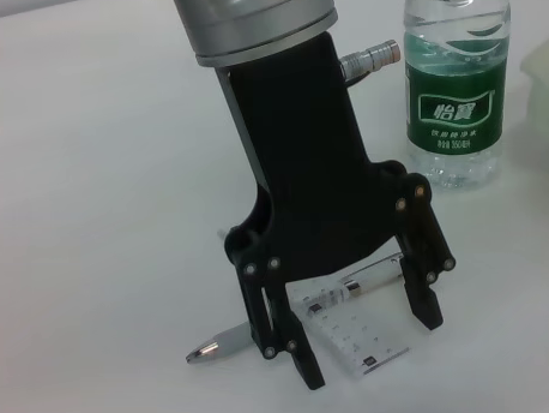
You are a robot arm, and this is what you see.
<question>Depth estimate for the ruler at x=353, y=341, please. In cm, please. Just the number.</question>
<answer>36.4</answer>
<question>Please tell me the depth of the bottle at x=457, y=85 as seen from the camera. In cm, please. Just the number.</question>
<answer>40.6</answer>
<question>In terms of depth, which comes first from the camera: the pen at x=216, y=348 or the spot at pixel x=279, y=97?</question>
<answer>spot at pixel x=279, y=97</answer>
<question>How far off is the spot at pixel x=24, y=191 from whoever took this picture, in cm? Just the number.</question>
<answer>51.7</answer>
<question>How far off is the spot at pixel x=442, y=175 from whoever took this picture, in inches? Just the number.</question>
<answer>17.6</answer>
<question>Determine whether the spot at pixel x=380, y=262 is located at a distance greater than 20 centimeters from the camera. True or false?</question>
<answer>true</answer>
